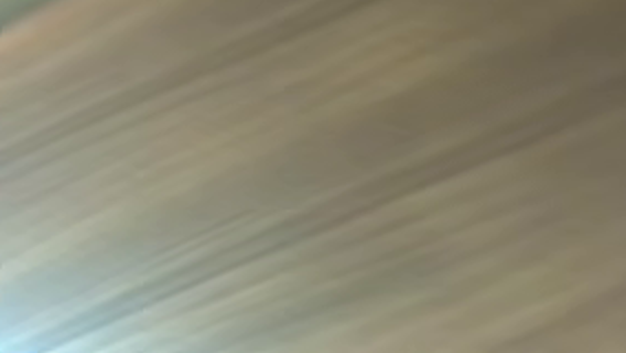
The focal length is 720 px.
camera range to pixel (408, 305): 0.379 metres
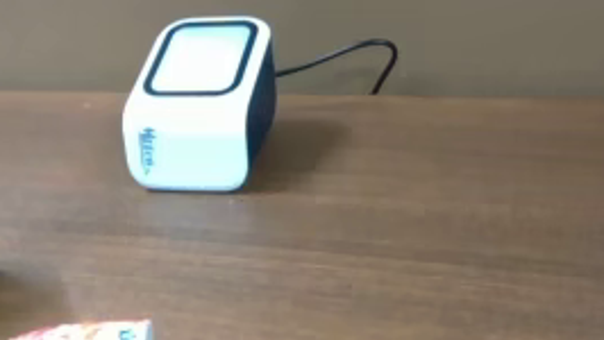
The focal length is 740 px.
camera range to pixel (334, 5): 0.623 metres
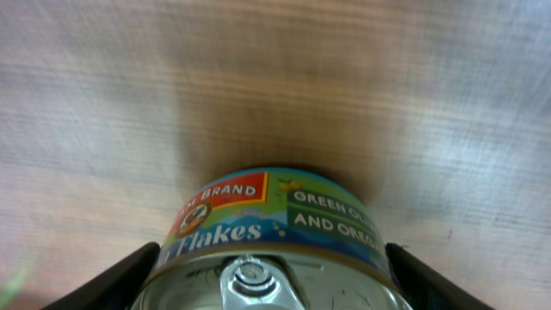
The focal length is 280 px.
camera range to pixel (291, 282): 0.070 metres
